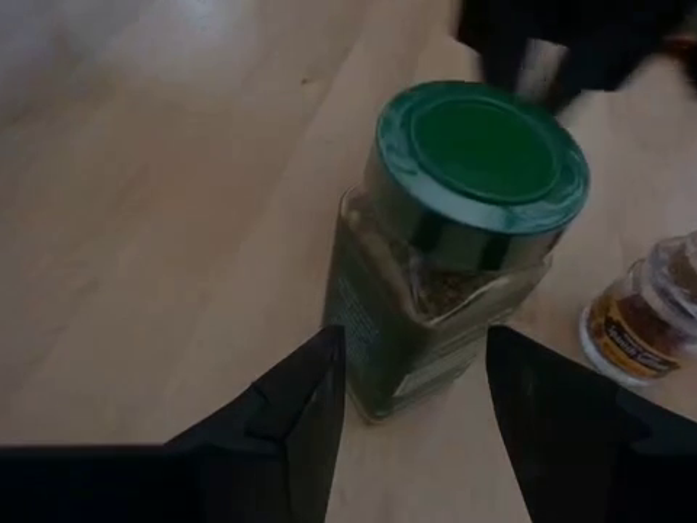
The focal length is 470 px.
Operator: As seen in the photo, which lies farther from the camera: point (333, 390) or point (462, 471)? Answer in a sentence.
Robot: It's point (462, 471).
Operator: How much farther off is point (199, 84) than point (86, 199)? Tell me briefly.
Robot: Just about 5 cm.
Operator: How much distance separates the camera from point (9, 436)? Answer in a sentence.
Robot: Its depth is about 15 cm.
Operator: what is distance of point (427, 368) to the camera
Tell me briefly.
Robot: Roughly 12 cm from the viewpoint.
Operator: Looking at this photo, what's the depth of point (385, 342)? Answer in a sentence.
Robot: It's about 11 cm away.
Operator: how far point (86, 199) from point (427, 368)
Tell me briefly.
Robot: approx 16 cm
